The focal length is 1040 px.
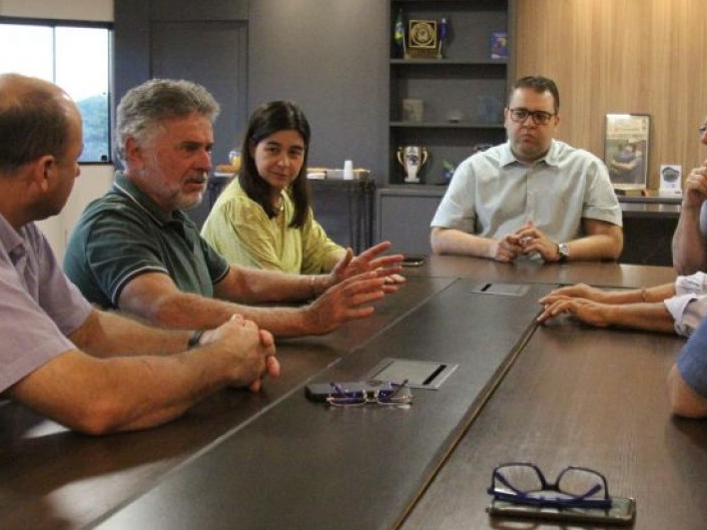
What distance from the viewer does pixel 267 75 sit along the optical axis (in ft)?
26.7

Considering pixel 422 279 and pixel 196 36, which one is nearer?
pixel 422 279

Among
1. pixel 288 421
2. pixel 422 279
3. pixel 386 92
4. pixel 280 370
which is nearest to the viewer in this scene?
pixel 288 421

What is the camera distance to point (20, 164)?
176cm

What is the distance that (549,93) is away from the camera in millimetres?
4145

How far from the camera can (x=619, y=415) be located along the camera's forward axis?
1.77 meters

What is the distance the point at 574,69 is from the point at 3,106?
6353mm

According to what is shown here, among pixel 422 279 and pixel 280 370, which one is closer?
pixel 280 370

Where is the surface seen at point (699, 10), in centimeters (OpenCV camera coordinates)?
(248, -182, 730)

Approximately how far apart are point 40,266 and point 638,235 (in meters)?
4.01

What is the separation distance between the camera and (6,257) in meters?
1.72

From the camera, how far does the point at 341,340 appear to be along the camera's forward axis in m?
2.34

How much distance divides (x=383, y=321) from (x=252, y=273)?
26.4 inches

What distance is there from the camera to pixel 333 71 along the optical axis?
26.2 feet

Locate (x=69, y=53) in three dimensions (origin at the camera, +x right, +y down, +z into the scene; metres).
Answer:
(-2.31, -1.72, 8.57)

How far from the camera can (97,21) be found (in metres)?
8.49

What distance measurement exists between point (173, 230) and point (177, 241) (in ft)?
0.10

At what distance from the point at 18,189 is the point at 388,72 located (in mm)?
6160

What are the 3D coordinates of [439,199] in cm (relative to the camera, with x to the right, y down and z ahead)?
(62, -47, 743)

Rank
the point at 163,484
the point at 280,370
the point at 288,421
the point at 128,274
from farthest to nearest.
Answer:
the point at 128,274
the point at 280,370
the point at 288,421
the point at 163,484

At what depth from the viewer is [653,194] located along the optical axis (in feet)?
24.2

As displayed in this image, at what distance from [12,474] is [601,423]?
3.00ft

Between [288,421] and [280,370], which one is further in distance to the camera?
[280,370]
